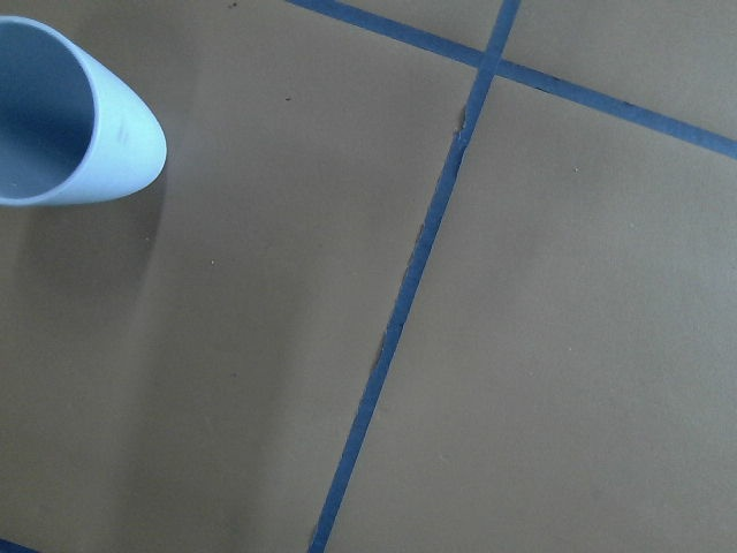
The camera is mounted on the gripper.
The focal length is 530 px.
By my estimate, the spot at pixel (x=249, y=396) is 342 millimetres from the camera.
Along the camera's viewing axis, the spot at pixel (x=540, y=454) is 343 millimetres out.
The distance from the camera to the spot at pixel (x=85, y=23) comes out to 323 millimetres.
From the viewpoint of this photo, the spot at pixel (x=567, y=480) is 344 millimetres away.
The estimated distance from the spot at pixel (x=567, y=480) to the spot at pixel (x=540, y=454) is 25 millimetres.
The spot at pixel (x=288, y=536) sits 349 millimetres from the camera.
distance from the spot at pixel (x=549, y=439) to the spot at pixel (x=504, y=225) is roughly 141 millimetres
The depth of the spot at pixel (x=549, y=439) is 342 millimetres.
